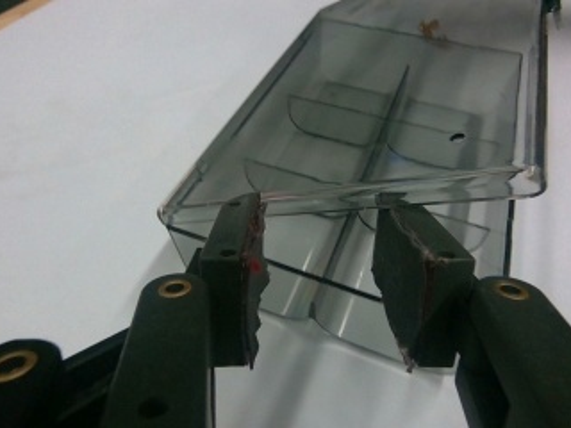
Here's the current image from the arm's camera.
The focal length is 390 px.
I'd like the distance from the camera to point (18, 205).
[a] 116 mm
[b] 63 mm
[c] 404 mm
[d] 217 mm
[d]
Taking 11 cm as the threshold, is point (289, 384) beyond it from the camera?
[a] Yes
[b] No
[a]
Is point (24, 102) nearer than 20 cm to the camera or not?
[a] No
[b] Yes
[a]
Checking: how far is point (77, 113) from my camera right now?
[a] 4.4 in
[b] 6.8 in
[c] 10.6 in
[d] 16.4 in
[c]
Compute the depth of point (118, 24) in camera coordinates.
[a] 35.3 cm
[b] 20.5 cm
[a]
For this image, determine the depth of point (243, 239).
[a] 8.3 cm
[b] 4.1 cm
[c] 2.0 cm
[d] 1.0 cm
[a]
